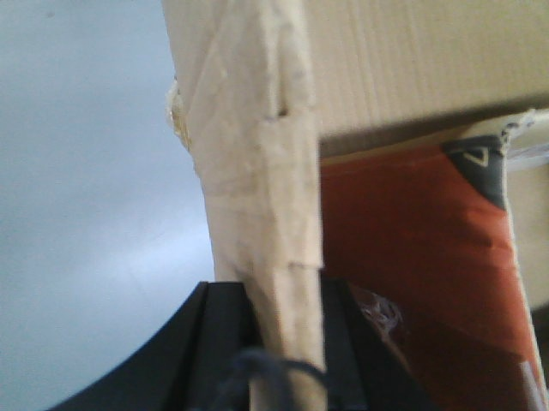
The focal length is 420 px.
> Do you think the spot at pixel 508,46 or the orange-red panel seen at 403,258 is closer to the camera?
the orange-red panel seen at 403,258
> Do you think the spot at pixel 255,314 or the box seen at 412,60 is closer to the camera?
the spot at pixel 255,314
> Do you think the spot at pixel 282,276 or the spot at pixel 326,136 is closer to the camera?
the spot at pixel 282,276
